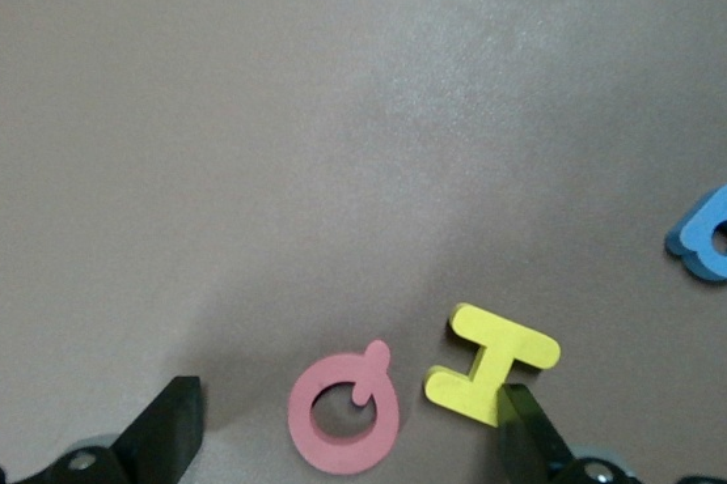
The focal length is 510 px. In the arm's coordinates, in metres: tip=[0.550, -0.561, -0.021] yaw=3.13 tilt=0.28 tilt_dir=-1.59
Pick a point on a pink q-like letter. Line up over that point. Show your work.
Pink q-like letter: pixel (342, 457)
Going straight down, the gripper lands at: (350, 406)
Offset right in the picture ~ -0.001 m
Offset up in the picture ~ -0.010 m
Picture right, in the arm's axes = (cos(yaw), sin(yaw)) = (cos(3.13), sin(3.13)) = (-1.000, 0.012)
Picture up, in the arm's axes = (-sin(yaw), cos(yaw)) = (-0.012, -1.000)
Move = offset right * picture right + offset up * picture up = -0.001 * (-1.000, 0.012) + (-0.010) * (-0.012, -1.000) = (0.001, 0.010) m
Goal = tip + move = (0.550, -0.561) + (0.001, 0.010) = (0.551, -0.551) m
Length of the move = sqrt(0.001**2 + 0.010**2) = 0.010 m
Lined up before the move (within 0.02 m)? 0.010 < 0.02, so yes
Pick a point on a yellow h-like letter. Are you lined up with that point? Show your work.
Yellow h-like letter: pixel (504, 340)
Going straight down, the gripper lands at: (350, 406)
Offset right in the picture ~ 0.046 m
Offset up in the picture ~ 0.022 m
Picture right, in the arm's axes = (cos(yaw), sin(yaw)) = (cos(3.13), sin(3.13)) = (-1.000, 0.012)
Picture up, in the arm's axes = (-sin(yaw), cos(yaw)) = (-0.012, -1.000)
Move = offset right * picture right + offset up * picture up = 0.046 * (-1.000, 0.012) + 0.022 * (-0.012, -1.000) = (-0.046, -0.021) m
Goal = tip + move = (0.550, -0.561) + (-0.046, -0.021) = (0.504, -0.582) m
Length of the move = sqrt((-0.046)**2 + (-0.021)**2) = 0.051 m
Lined up (within 0.02 m)? 0.051 >= 0.02, so no
